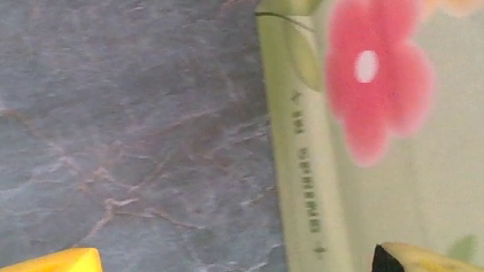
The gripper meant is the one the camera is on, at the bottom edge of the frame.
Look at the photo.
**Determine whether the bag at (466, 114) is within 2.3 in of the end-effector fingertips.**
no

